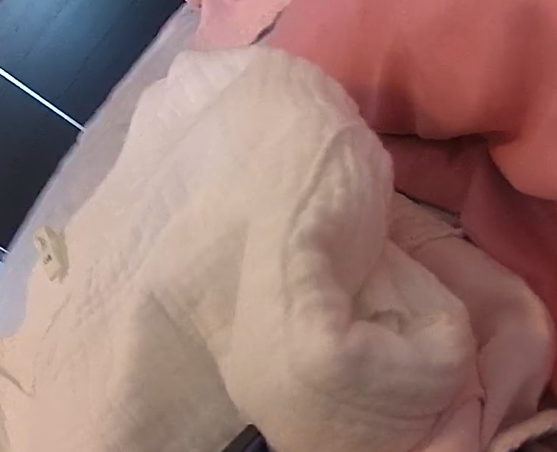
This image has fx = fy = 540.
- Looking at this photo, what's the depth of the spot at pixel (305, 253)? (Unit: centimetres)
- 11.0 cm
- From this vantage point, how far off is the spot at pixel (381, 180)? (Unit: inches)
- 4.8 in
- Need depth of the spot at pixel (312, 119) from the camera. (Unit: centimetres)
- 13.9 cm
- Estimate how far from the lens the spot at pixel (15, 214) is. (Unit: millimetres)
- 2272 mm
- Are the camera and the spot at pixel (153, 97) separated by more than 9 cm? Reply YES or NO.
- YES
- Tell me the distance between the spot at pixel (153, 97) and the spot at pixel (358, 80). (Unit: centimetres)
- 7.8 cm
